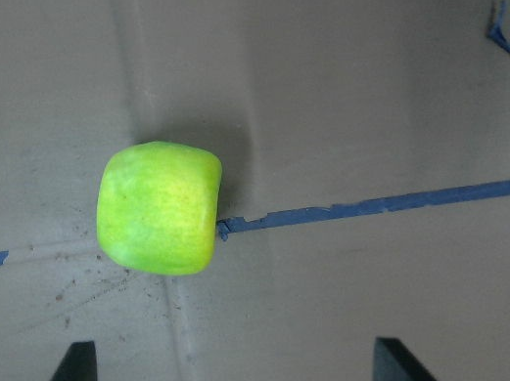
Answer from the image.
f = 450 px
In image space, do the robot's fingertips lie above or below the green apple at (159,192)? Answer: below
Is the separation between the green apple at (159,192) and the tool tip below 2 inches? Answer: no
